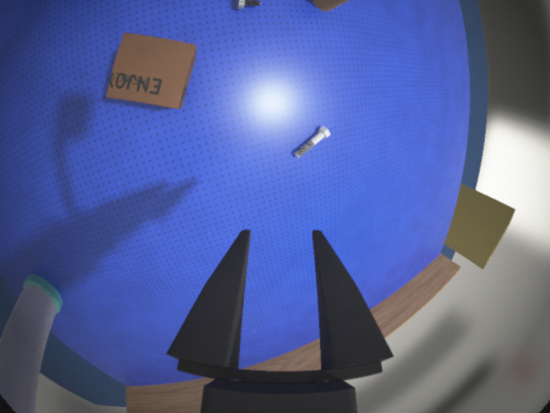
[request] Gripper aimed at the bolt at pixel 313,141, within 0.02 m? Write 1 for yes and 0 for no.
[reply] 0
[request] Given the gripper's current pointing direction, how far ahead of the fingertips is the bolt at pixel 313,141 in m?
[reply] 0.173
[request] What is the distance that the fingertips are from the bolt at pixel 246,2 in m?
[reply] 0.252
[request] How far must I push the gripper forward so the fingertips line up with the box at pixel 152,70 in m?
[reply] 0.077
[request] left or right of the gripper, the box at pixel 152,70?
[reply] left
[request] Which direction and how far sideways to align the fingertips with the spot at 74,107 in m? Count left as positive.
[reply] 0.246
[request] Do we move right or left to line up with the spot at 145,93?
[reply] left
